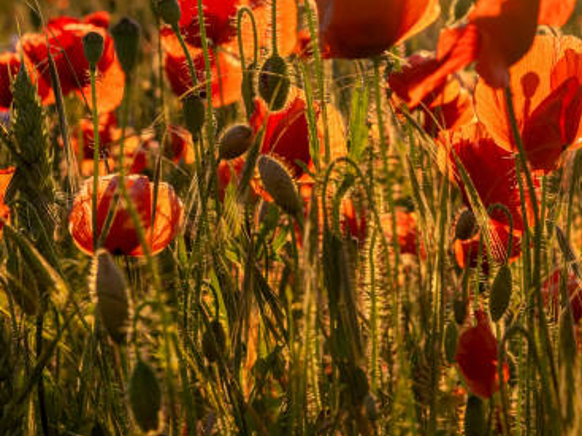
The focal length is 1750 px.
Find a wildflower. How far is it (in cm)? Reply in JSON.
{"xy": [551, 99], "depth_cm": 50.5}
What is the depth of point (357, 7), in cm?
47.4
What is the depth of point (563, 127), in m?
0.506
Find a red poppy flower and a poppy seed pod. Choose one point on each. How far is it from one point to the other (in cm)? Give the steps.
Red poppy flower: at (490, 192), depth ≈ 55.4 cm
Poppy seed pod: at (111, 297), depth ≈ 44.8 cm
Gap in the image plane ≈ 10.8 cm
Depth gap = 55.4 - 44.8 = 10.6 cm
Total distance = √(gap in the image plane² + depth gap²) = √(10.8² + 10.6²) = 15.1 cm
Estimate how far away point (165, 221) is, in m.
0.543
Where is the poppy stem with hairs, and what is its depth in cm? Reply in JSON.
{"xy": [206, 54], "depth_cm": 54.6}
